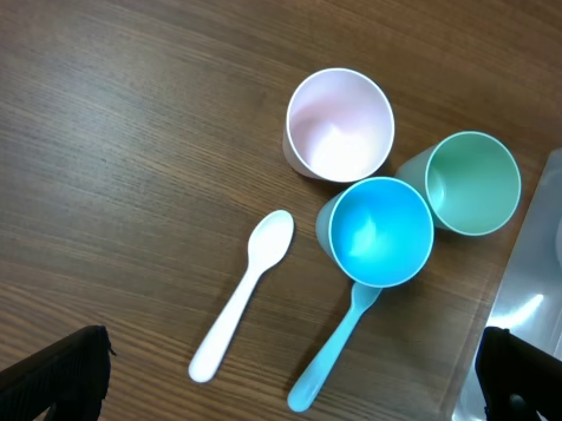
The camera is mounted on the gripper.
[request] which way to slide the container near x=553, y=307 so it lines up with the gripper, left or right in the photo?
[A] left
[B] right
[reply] A
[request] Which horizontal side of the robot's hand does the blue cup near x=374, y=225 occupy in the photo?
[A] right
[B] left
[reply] A
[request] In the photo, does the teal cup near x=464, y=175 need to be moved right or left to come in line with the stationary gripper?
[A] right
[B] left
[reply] B
